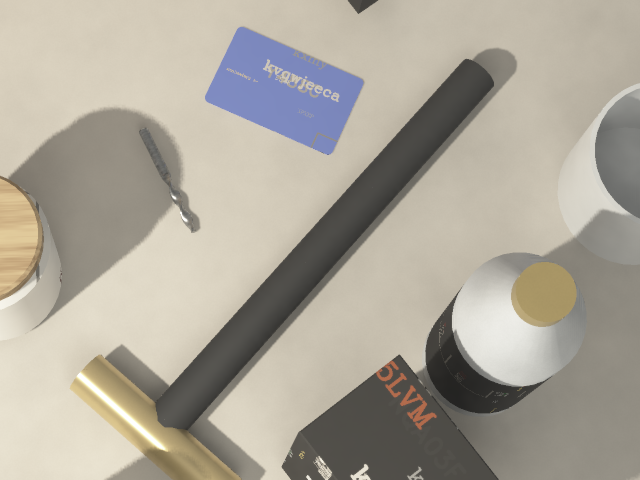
Question: Under 600 millimeters from the camera, the point at [429, 359]? Answer yes or no.
Answer: no

Question: Between the bottle at pixel [504, 334] and the card at pixel [284, 90], what's the distance?
Answer: 267 millimeters

Question: what's the real distance the hammer at pixel [274, 296] to the point at [441, 99]
Answer: 160 millimeters

Question: So how far is the point at [112, 3] from the point at [548, 266]?
Answer: 369 millimeters

Question: Need depth of the hammer at pixel [274, 296] from the camera.
Answer: 1000 millimeters

